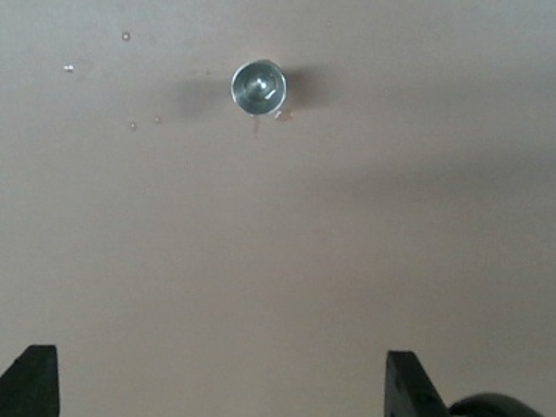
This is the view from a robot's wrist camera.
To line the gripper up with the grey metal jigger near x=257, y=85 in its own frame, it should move 1.0 cm to the right and 10.5 cm up.
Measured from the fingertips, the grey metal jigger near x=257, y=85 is 35.5 cm away.
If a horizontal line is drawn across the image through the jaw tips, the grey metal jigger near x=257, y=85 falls above it.
